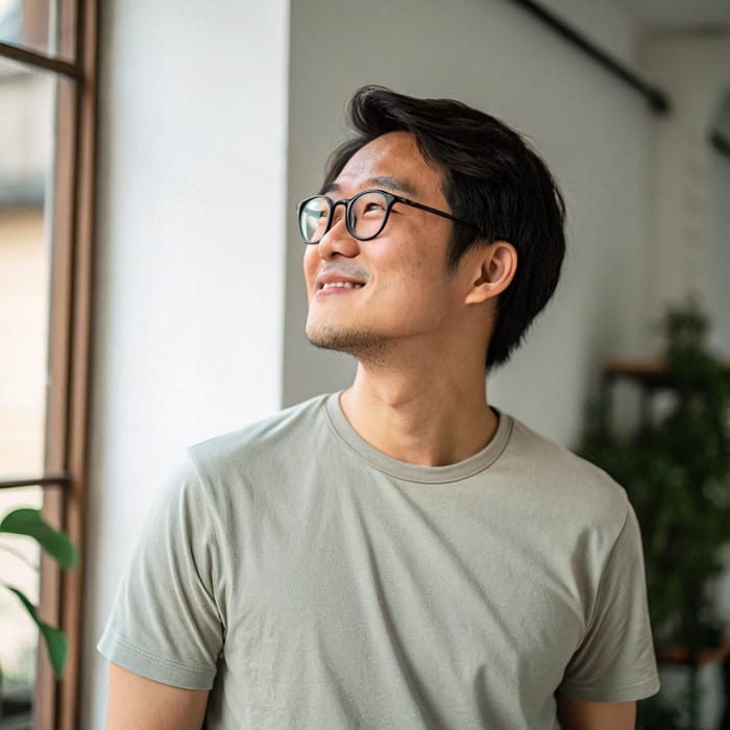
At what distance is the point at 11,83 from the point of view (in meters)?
2.33

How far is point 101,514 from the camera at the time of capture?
8.18 ft

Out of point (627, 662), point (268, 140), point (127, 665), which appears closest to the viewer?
point (127, 665)

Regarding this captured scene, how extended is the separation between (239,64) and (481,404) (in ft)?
3.58

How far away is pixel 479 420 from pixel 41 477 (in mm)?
1250

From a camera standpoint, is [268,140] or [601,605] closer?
[601,605]

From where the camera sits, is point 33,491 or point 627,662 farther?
point 33,491

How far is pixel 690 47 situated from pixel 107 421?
3.45 m

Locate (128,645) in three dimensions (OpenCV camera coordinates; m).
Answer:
(-0.31, 0.37, 1.36)

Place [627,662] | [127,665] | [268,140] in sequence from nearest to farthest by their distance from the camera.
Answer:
[127,665] < [627,662] < [268,140]

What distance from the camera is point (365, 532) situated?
4.79ft

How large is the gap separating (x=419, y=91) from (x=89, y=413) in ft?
3.97

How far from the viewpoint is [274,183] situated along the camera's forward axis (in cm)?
224

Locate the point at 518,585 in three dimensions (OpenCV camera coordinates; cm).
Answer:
(23, 32, 151)

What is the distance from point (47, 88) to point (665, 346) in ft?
9.51

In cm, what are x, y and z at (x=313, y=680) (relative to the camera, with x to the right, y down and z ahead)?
(-7, 43, 138)

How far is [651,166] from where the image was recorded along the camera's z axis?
4.77 metres

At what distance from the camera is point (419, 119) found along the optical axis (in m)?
1.55

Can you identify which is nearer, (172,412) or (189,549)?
(189,549)

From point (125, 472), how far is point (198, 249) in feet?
1.85

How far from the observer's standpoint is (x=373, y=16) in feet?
8.38

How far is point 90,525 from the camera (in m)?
2.51

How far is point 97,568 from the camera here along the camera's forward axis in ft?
8.14
